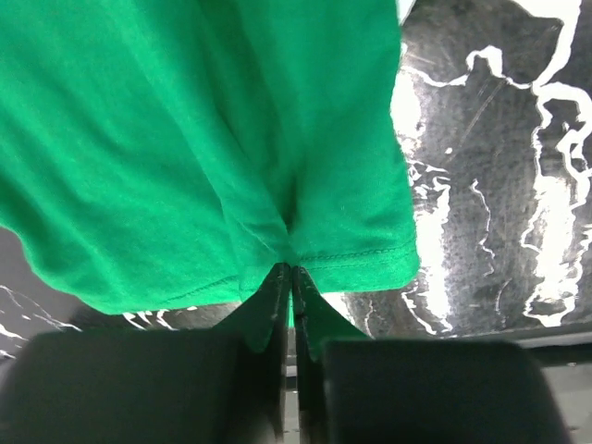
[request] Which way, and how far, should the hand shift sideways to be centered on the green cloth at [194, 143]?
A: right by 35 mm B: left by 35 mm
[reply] B
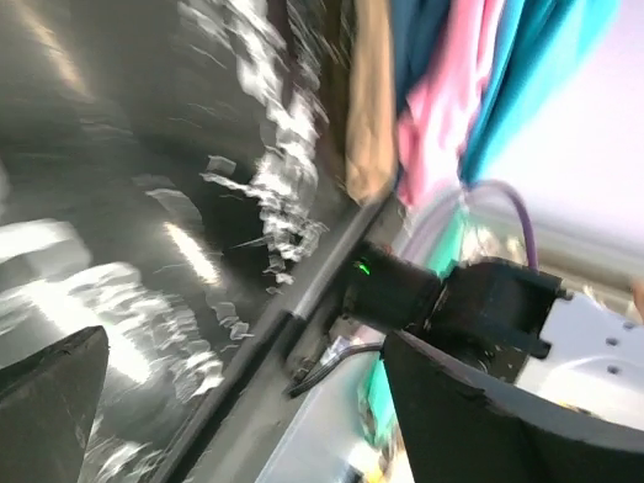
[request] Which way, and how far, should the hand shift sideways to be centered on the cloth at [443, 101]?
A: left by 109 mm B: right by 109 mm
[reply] B
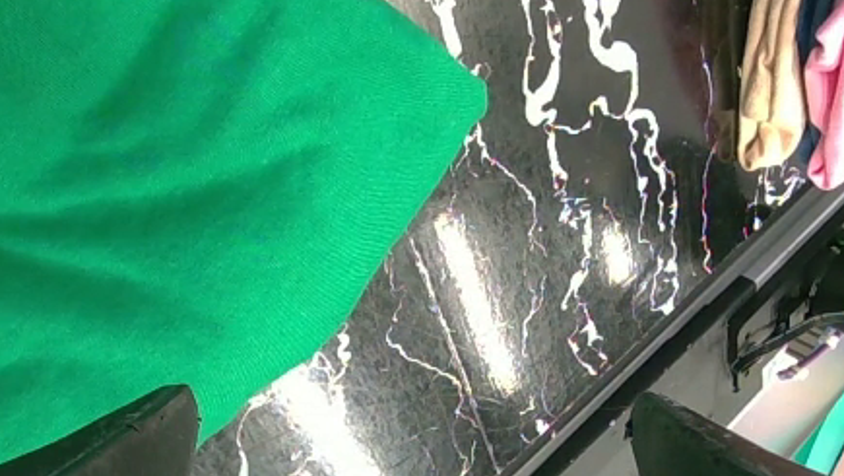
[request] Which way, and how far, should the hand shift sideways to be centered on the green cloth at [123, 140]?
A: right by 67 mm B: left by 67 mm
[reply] B
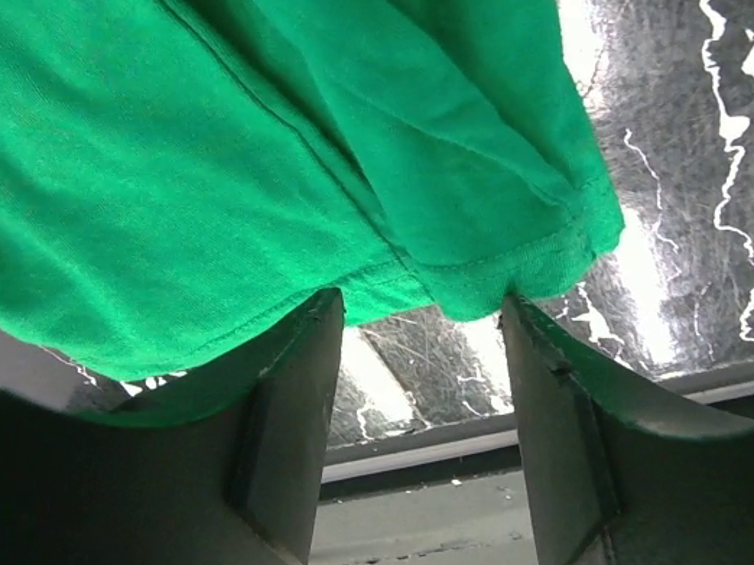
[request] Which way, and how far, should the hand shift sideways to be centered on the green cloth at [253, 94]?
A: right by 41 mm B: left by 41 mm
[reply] B
